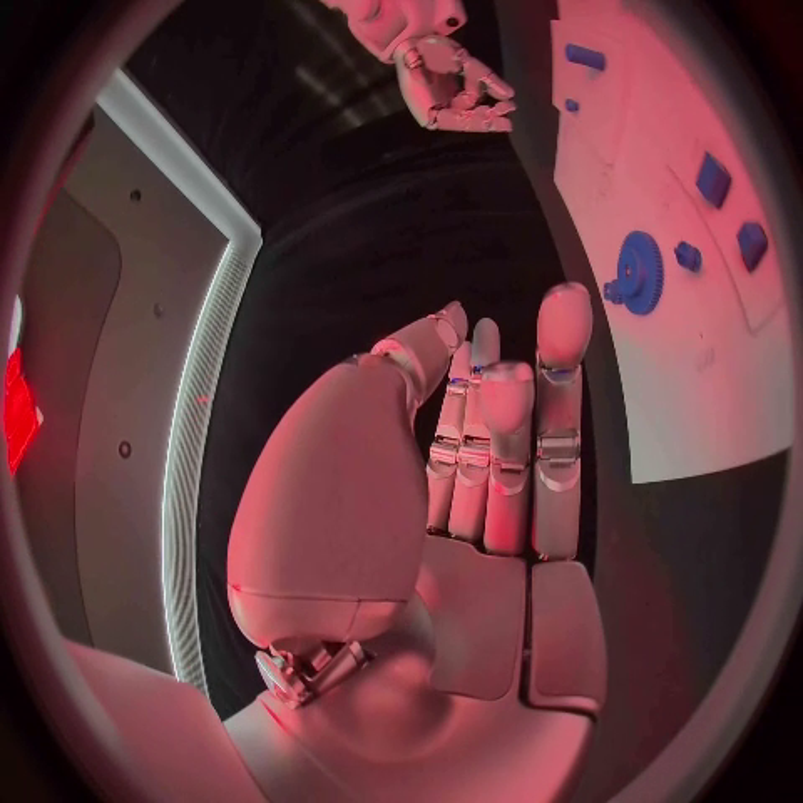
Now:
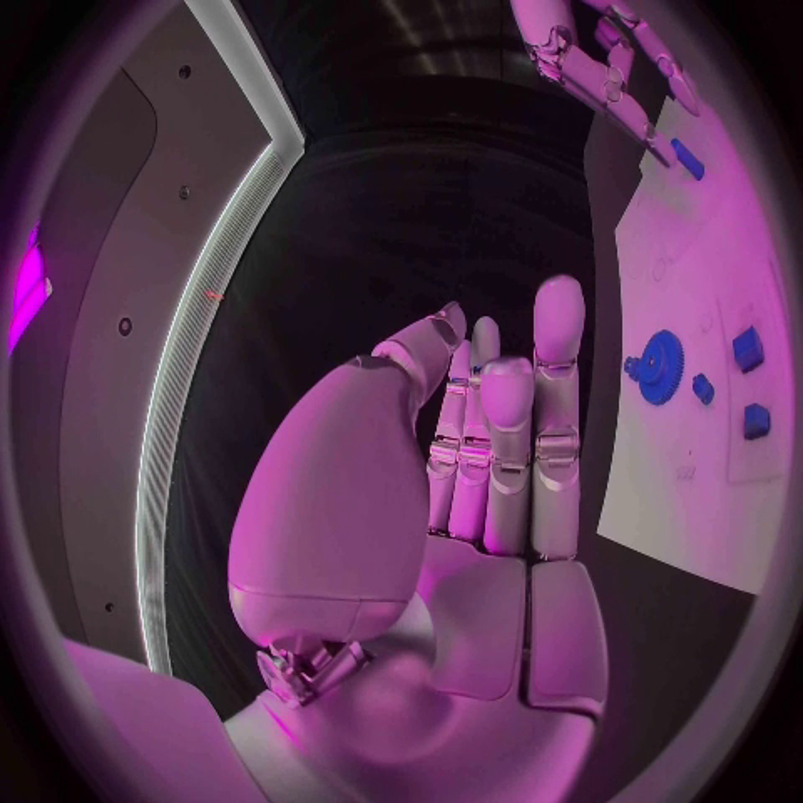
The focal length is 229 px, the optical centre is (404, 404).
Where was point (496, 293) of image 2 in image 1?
[467, 300]
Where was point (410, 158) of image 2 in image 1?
[359, 209]
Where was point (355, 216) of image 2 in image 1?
[321, 282]
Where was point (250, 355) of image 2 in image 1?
[249, 447]
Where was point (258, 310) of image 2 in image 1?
[249, 401]
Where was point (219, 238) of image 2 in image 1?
[201, 344]
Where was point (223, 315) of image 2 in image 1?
[217, 416]
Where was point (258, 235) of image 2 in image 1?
[236, 331]
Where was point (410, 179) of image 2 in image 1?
[363, 229]
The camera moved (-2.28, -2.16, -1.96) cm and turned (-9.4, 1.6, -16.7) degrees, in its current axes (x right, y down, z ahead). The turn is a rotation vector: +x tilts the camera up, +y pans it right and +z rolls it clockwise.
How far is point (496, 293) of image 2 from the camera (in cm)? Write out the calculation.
Match in image 1: (467, 300)
Lens distortion: too large to triangulate
Depth ≈ 63.1 cm
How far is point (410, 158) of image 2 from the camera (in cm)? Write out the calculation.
Match in image 1: (359, 209)
Lens distortion: too large to triangulate
Depth ≈ 84.4 cm
